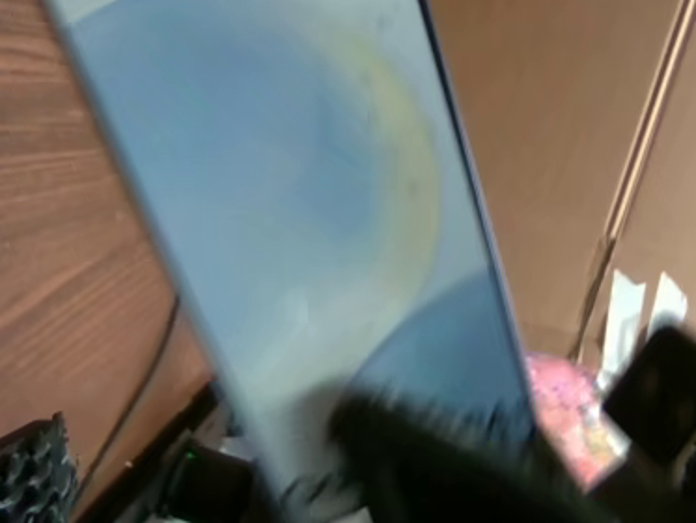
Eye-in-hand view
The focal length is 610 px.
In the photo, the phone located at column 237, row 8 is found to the left of the gripper.
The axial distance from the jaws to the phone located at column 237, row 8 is 0.063m.
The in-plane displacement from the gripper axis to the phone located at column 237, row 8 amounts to 0.026m to the left and 0.060m up.
